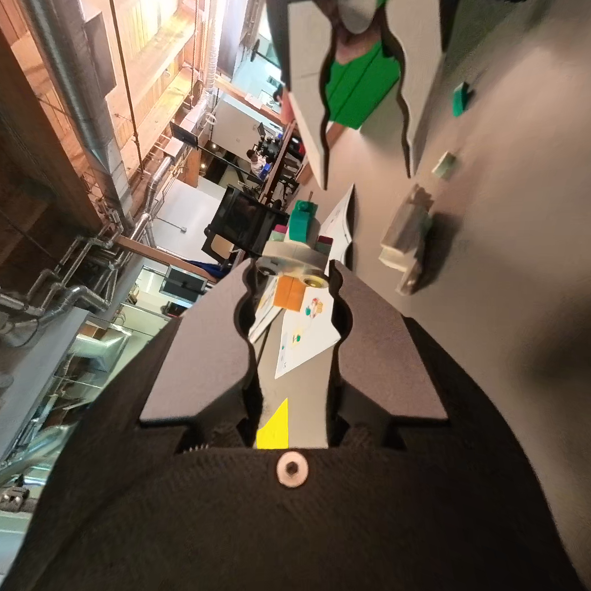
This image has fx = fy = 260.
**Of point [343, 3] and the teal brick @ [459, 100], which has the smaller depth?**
point [343, 3]

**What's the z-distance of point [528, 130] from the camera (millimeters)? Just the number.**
150

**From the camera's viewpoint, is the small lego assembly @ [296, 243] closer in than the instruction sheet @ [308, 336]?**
Yes.

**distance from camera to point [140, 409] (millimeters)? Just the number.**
65

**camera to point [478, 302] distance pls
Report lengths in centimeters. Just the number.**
13.9

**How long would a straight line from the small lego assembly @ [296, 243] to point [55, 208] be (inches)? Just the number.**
215.8

